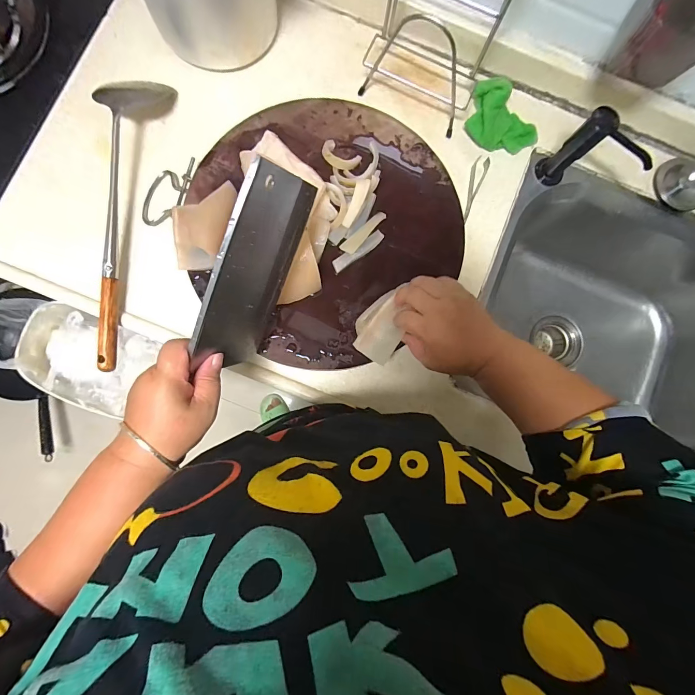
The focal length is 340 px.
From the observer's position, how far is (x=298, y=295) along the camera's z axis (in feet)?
1.389

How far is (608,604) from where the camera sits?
0.577 feet

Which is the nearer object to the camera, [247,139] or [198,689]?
[198,689]

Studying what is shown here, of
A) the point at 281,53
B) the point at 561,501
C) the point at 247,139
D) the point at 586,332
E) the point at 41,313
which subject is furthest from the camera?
the point at 586,332

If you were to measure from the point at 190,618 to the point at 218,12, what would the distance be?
64.7 cm

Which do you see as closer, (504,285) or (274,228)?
(274,228)

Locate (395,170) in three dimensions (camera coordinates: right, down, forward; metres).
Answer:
(0.066, -0.242, 0.463)

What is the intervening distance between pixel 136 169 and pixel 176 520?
513 millimetres

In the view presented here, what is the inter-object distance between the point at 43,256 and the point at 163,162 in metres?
0.226

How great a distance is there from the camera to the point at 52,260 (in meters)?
0.505

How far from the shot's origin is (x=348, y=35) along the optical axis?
544 millimetres

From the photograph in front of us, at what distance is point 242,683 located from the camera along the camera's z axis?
136mm

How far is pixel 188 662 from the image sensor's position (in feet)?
0.459

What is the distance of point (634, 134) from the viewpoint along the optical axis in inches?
21.55

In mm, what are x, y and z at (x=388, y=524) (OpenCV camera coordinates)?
(23, 99, 190)

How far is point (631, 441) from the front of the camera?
28.0 centimetres

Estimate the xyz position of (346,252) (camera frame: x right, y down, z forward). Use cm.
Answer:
(-0.2, -12.4, 44.3)

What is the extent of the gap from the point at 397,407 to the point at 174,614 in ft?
1.179

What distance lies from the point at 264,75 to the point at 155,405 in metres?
0.526

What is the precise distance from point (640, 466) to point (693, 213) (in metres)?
0.534

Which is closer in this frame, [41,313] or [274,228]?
[274,228]

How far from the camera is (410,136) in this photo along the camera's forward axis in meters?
0.478

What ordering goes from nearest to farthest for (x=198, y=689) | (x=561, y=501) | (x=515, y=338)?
(x=198, y=689), (x=561, y=501), (x=515, y=338)
